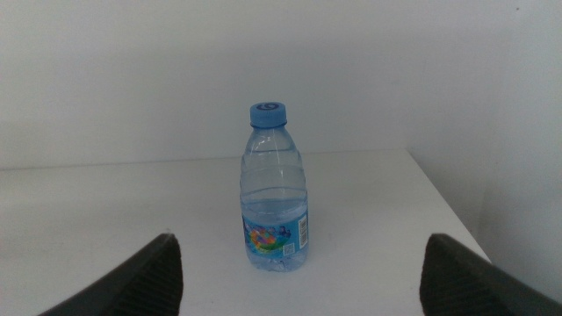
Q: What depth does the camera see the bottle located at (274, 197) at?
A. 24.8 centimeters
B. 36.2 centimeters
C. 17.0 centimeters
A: B
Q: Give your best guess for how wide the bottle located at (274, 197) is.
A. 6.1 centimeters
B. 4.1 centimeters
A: A
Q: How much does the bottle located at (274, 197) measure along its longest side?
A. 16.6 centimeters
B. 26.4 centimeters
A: A
